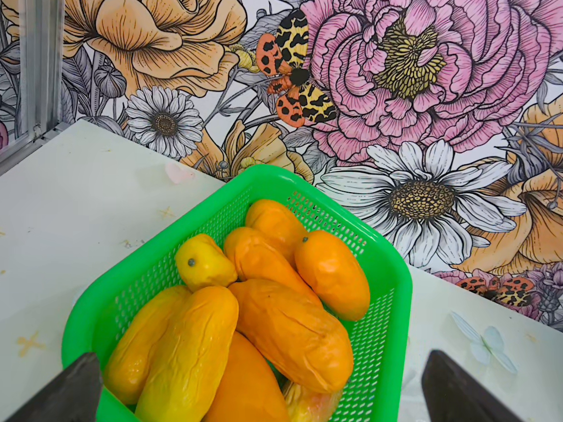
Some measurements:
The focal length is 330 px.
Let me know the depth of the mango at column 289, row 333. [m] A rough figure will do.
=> 0.30 metres from the camera.
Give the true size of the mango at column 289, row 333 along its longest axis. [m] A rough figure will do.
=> I'd guess 0.14 metres.
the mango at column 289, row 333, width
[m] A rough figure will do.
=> Close to 0.06 metres.
